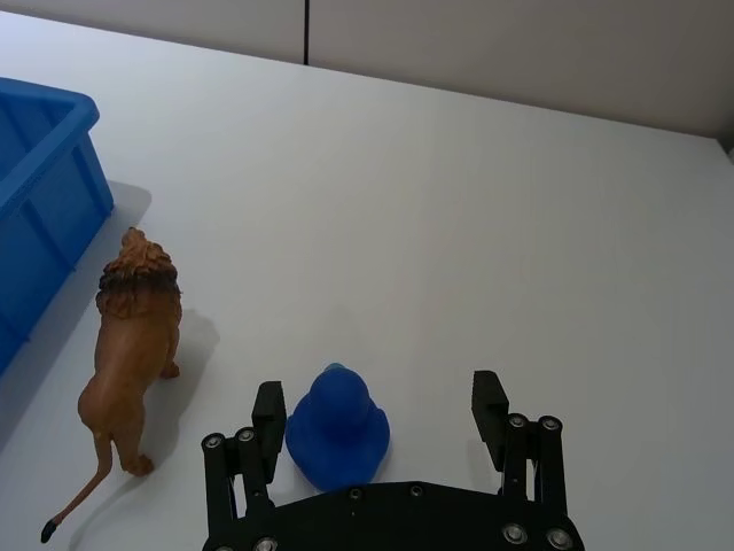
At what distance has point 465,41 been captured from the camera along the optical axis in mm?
414

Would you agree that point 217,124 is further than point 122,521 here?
Yes

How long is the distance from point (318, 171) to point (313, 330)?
0.14 meters

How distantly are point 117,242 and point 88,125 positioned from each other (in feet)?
0.23

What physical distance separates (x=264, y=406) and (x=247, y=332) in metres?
0.10

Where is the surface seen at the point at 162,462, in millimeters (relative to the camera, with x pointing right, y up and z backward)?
(-92, -84, -203)

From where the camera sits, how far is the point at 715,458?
0.23 metres

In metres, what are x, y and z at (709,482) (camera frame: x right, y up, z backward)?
(0.172, -0.104, -0.224)

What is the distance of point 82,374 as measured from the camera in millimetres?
224

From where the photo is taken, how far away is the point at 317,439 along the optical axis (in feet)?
0.64

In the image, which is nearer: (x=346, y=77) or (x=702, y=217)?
(x=702, y=217)

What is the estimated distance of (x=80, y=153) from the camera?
24.4 cm

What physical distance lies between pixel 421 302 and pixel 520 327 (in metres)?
0.06

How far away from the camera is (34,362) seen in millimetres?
225

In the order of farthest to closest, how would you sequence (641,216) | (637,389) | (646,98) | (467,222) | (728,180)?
(646,98) > (728,180) > (641,216) > (467,222) > (637,389)

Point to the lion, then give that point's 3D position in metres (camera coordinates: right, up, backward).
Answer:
[132,343], at (-0.096, -0.028, -0.185)

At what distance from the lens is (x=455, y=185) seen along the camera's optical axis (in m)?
0.35

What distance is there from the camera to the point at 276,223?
0.30 m
